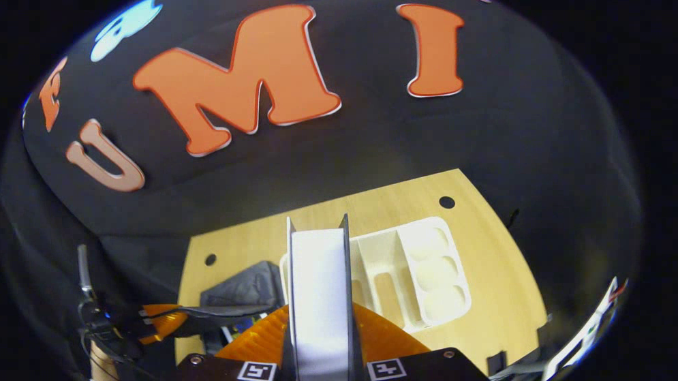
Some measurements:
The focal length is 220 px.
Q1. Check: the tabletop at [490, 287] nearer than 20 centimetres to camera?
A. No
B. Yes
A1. A

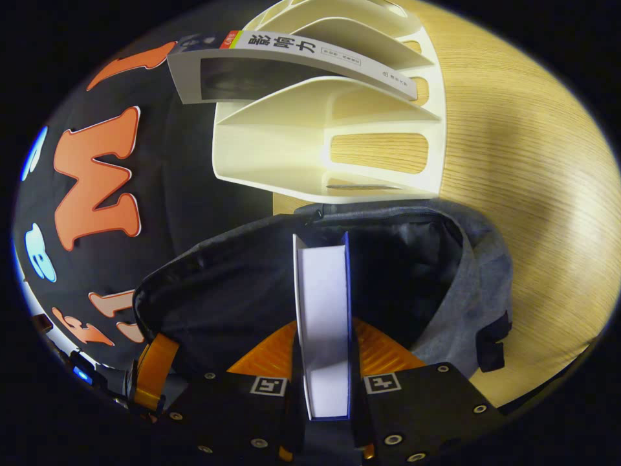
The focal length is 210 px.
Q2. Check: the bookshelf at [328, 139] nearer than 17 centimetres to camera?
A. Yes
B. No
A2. B

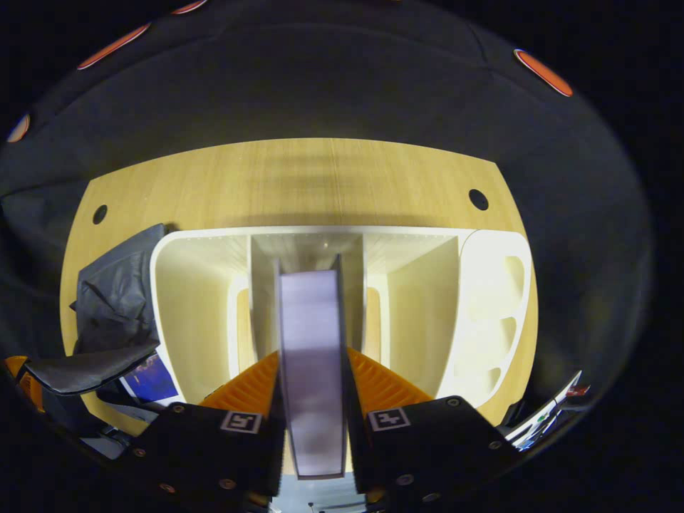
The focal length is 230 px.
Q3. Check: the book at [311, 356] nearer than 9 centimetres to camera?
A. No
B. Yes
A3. A

